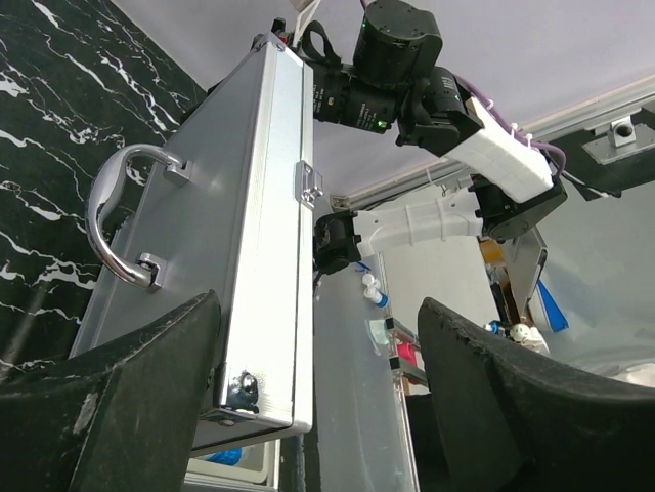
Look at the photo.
the spot at <389, 81> distance to camera:
37.7 cm
the spot at <614, 317> depth:
226.2 cm
shallower of the spot at <478, 433> and the spot at <59, 285>:
The spot at <478, 433>
sensor-to-spot at <146, 385> distance:
8.8 cm
estimated 3D distance, the spot at <389, 81> to the spot at <83, 299>:
35.4 cm
estimated depth of the spot at <83, 299>:
37.5 cm
the spot at <537, 422> depth from viewpoint:
6.4 cm
